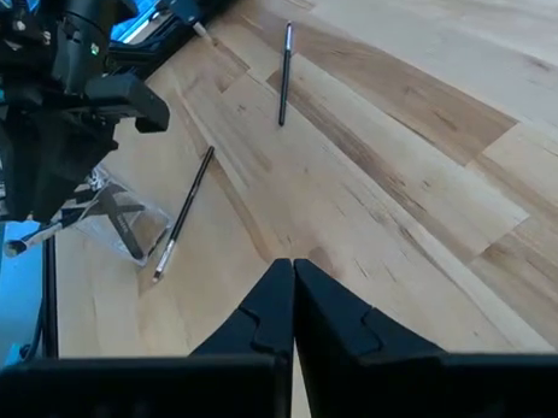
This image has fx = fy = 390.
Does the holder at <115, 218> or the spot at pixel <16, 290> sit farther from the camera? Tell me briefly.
The spot at pixel <16, 290>.
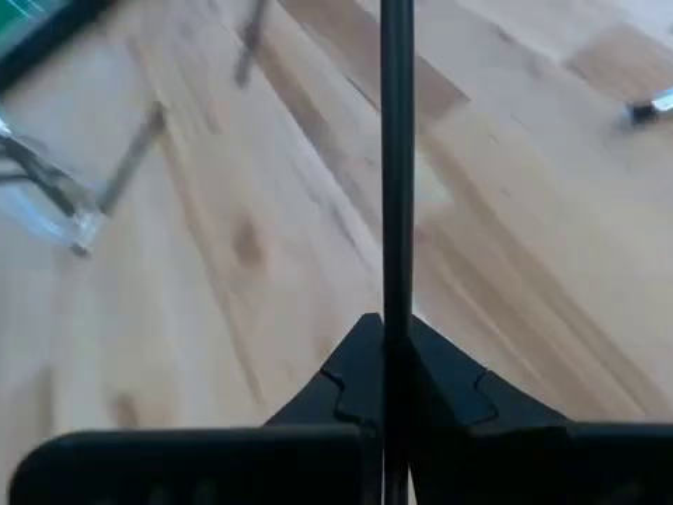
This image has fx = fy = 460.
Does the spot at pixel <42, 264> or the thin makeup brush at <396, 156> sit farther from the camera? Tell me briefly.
The spot at pixel <42, 264>.
